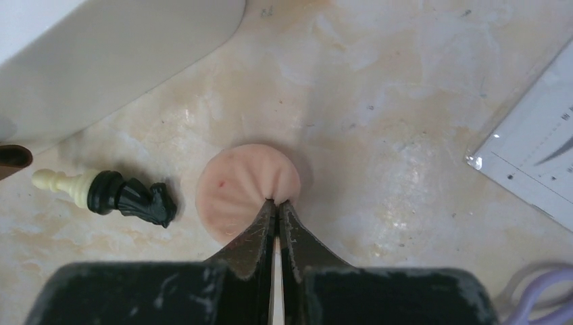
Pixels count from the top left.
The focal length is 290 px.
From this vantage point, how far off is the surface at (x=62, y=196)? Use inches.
Roughly 7.0 inches from the viewpoint.
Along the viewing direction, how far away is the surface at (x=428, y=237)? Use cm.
Maybe 14.6 centimetres.
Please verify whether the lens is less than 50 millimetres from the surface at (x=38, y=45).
No
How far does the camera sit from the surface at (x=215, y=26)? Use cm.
About 12.5 centimetres from the camera.
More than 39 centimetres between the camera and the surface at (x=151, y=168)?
No
